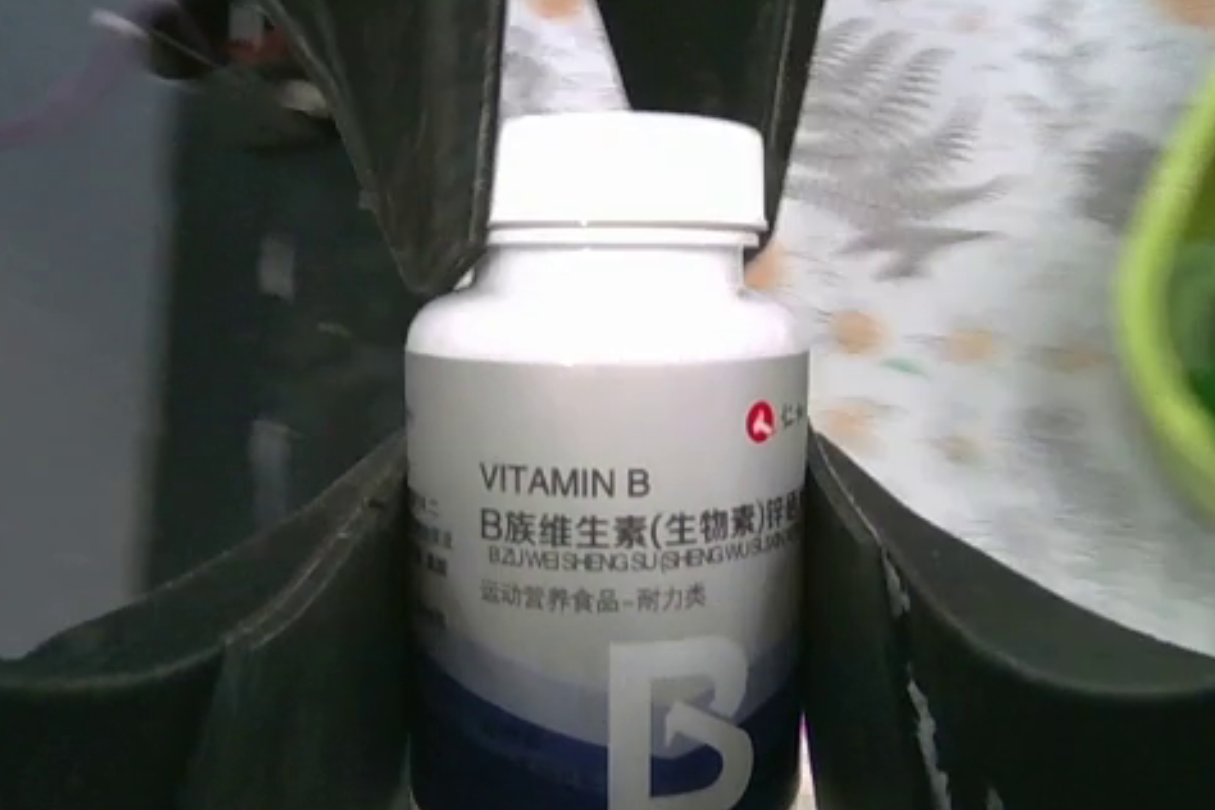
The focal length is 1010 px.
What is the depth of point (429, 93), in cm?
10.8
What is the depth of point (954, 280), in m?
0.385
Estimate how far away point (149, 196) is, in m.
0.472
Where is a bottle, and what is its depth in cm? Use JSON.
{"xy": [608, 390], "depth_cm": 10.4}
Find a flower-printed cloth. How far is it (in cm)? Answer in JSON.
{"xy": [990, 106], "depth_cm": 41.9}
